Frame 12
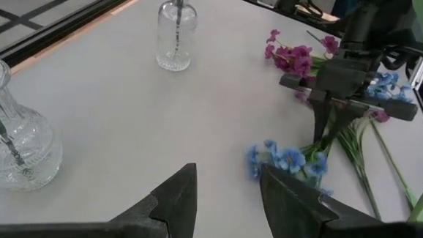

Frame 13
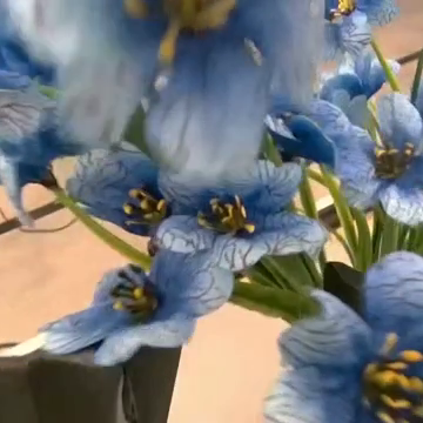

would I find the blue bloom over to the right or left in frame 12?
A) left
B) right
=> B)
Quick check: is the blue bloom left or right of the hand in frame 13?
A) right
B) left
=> B)
